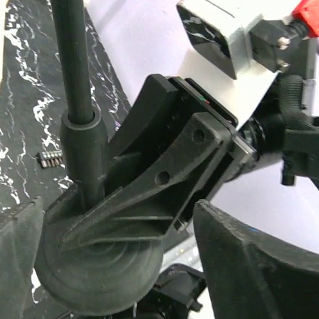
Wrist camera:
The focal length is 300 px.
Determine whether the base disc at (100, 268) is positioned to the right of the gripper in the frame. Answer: No
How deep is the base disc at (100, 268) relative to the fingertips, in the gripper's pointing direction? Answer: 0.006 m
